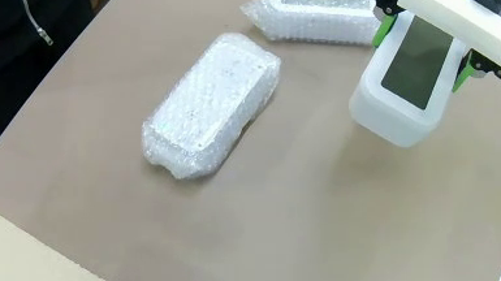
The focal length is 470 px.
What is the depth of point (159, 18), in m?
0.60
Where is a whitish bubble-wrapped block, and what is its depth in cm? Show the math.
Location: (190, 134)
Edge pixels: (178, 83), (241, 130)
Span in the image = sqrt((241 - 178)**2 + (130 - 83)**2) = 79 px
Physical span ~ 8.4 cm
Depth = focal length * physical span / span in the image = 470 * 8.4 / 79 = 50.0 cm
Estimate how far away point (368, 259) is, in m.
0.46
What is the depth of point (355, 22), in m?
0.53
